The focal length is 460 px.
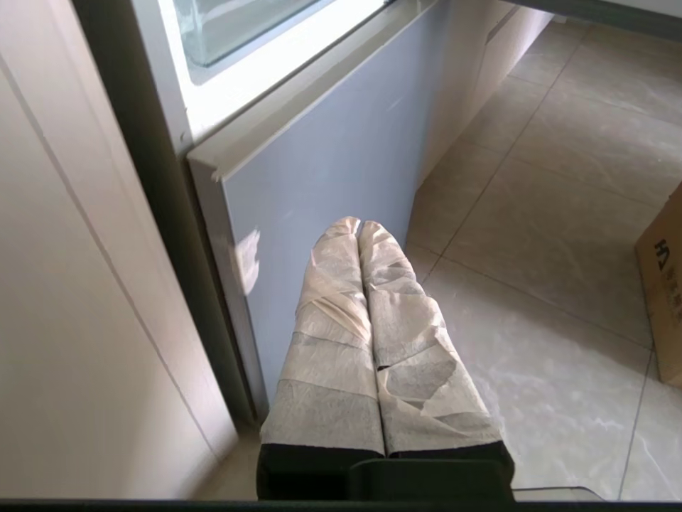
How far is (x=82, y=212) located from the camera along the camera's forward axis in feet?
1.279

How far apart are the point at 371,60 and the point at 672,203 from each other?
1116 millimetres

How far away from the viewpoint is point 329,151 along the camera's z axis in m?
0.606

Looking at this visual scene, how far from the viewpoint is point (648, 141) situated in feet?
5.849

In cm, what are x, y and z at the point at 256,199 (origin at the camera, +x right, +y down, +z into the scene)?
(-9.3, -6.1, 49.9)

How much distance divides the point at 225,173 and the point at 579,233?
1.363 meters

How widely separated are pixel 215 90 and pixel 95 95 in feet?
0.436

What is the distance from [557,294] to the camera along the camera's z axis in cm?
132.9

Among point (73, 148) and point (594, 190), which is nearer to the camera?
point (73, 148)

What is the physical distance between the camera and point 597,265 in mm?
1405

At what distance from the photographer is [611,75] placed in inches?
81.32

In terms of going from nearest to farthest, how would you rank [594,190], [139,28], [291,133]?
[139,28]
[291,133]
[594,190]

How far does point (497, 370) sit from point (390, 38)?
0.865 m

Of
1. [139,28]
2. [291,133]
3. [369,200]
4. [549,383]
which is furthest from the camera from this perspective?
[549,383]

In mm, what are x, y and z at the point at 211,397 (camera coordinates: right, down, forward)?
(-229, 250, 800)

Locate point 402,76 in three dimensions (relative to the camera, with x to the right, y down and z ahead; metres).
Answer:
(0.093, -0.276, 0.720)

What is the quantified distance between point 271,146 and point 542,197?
1335 mm

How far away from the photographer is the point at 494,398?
1.119 metres

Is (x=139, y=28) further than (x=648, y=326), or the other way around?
(x=648, y=326)

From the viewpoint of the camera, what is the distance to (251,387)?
2.680 feet

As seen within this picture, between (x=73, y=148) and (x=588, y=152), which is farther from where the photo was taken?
(x=588, y=152)

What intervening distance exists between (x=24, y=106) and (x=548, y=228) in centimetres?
147.6

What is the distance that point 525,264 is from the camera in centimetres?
139.9
